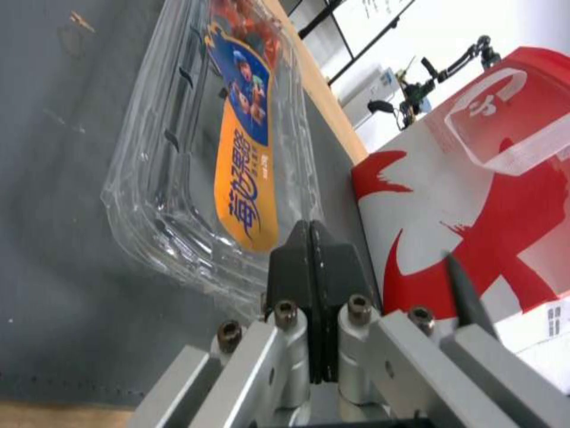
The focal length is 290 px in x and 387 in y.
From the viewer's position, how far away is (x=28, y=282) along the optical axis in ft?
0.269

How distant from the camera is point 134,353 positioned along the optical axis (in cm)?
9.9

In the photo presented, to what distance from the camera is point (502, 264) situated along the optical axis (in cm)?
30.1

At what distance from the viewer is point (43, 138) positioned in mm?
100

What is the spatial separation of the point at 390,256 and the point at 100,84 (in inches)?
14.13

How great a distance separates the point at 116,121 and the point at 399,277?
341mm

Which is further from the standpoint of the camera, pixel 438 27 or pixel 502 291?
pixel 438 27

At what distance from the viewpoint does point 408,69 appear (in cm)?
286.5

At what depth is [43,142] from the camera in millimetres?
100

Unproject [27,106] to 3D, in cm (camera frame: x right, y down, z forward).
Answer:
(-9.0, -2.9, 9.9)

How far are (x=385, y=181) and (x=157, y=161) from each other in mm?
389

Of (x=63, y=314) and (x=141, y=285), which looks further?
(x=141, y=285)

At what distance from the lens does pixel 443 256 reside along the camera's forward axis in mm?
344

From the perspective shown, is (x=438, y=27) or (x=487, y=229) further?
(x=438, y=27)

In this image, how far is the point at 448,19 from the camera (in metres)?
2.588

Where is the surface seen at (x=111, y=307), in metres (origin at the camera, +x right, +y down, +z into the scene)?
(-0.060, 0.023, 0.098)

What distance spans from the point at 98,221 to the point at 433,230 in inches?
14.44

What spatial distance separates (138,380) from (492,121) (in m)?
0.438

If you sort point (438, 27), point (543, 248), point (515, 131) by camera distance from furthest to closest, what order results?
point (438, 27), point (515, 131), point (543, 248)

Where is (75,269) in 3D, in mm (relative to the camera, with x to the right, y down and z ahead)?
(-68, 13, 93)

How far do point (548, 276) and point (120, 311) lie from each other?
359mm

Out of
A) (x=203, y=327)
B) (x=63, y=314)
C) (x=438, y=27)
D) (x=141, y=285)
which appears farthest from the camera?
(x=438, y=27)

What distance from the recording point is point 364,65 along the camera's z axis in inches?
110.68
